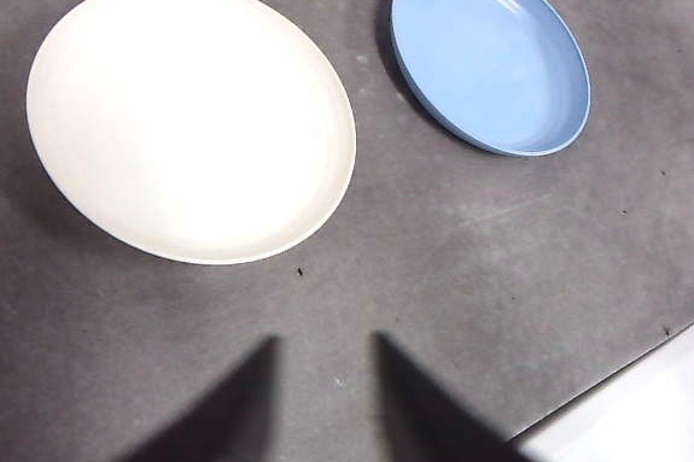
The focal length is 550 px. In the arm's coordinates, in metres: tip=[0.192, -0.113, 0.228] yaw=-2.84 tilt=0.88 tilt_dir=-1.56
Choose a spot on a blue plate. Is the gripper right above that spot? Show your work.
Blue plate: pixel (490, 54)
Spot straight below the gripper: (205, 437)
Gap right in the picture ≈ 0.219 m
Gap up in the picture ≈ 0.326 m
Picture right, in the arm's axes = (cos(yaw), sin(yaw)) = (cos(-2.84), sin(-2.84)) = (-0.955, -0.297)
Picture up, in the arm's axes = (-sin(yaw), cos(yaw)) = (0.297, -0.955)
Move = gap right × picture right + gap up × picture up = 0.219 × (-0.955, -0.297) + 0.326 × (0.297, -0.955) = (-0.112, -0.376) m
New position = tip + move = (0.192, -0.113) + (-0.112, -0.376) = (0.080, -0.489) m
Length of the move = √((-0.112)² + (-0.376)²) = 0.392 m
Lined up (within 0.02 m)? 0.392 ≥ 0.02, so no
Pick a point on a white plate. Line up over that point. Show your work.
White plate: pixel (190, 120)
Spot straight below the gripper: (205, 437)
Gap right in the picture ≈ -0.032 m
Gap up in the picture ≈ 0.192 m
Picture right, in the arm's axes = (cos(yaw), sin(yaw)) = (cos(-2.84), sin(-2.84)) = (-0.955, -0.297)
Picture up, in the arm's axes = (-sin(yaw), cos(yaw)) = (0.297, -0.955)
Move = gap right × picture right + gap up × picture up = -0.032 × (-0.955, -0.297) + 0.192 × (0.297, -0.955) = (0.088, -0.174) m
New position = tip + move = (0.192, -0.113) + (0.088, -0.174) = (0.280, -0.287) m
Length of the move = √(0.088² + (-0.174)²) = 0.195 m
Already lined up (within 0.02 m)? 0.195 ≥ 0.02, so no
